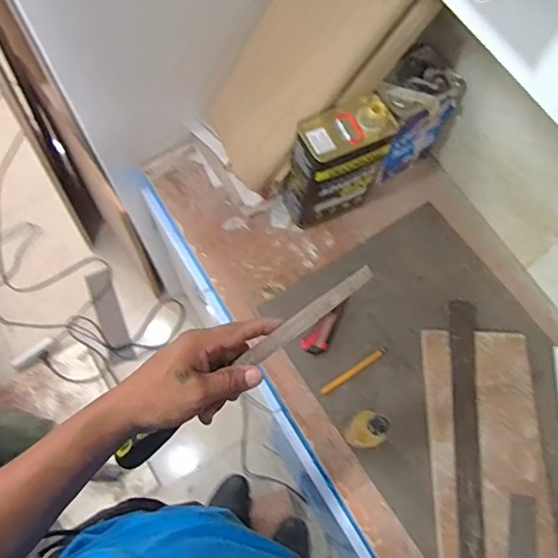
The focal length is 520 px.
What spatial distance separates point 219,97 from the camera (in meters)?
1.051

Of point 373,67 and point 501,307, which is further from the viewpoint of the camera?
point 501,307

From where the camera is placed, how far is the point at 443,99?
37.82 inches

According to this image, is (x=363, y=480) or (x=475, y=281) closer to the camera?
(x=363, y=480)

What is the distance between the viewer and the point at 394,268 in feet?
3.437

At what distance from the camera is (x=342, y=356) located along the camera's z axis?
1.009 m

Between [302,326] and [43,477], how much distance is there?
0.249 meters

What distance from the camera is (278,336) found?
0.470m

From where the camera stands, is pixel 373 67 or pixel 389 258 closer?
pixel 373 67

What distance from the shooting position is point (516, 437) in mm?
943

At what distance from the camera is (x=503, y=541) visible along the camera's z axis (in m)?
0.882

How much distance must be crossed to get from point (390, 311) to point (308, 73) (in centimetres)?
46.8

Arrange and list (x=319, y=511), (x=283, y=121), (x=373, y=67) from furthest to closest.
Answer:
(x=319, y=511), (x=283, y=121), (x=373, y=67)

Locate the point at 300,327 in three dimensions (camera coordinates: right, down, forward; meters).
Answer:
(0.020, 0.043, 0.464)

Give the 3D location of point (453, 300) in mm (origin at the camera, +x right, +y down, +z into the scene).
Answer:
(345, 44, 1028)

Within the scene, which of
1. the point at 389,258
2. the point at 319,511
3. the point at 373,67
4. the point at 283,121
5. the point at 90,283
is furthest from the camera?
the point at 90,283

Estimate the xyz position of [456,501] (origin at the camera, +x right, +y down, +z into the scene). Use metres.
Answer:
(0.311, 0.390, 0.901)

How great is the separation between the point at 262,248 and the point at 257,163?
0.176 metres

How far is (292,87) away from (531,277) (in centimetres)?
61.6

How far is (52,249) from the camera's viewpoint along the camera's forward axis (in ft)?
6.305

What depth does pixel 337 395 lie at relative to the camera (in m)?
0.955

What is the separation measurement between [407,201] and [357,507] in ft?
2.093

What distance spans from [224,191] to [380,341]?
458 mm
